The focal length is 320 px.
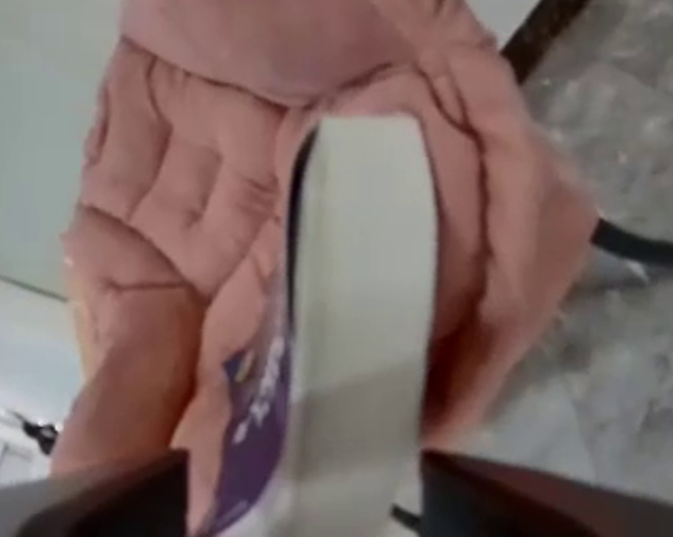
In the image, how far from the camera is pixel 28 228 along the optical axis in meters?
1.030

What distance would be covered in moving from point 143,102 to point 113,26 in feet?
1.434

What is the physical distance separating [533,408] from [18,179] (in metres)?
1.695

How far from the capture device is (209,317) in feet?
1.407

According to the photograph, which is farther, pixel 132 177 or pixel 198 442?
pixel 132 177

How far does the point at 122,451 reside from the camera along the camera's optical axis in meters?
0.248

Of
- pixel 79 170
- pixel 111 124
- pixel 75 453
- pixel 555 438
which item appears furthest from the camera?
pixel 79 170

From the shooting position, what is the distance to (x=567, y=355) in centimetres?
44.2

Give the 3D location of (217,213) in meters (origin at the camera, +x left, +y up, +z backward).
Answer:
(0.195, 0.095, -0.504)

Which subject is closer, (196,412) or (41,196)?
(196,412)

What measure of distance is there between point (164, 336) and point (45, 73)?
972 millimetres

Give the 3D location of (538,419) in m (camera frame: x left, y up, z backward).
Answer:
(-0.326, -0.228, -0.437)

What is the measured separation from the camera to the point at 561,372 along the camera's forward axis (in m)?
0.440

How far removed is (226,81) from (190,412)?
461 millimetres

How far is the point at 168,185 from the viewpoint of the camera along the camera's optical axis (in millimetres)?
542

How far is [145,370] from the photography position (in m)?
0.334

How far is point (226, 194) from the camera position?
19.21 inches

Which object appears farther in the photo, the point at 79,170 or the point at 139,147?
the point at 79,170

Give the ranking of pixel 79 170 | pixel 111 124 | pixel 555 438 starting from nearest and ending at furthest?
1. pixel 555 438
2. pixel 111 124
3. pixel 79 170

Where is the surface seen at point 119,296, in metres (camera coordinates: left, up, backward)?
(0.379, -0.043, -0.481)

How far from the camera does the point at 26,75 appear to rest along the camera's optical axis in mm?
637

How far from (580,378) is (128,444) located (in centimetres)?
60.7

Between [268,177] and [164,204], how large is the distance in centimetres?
24.2
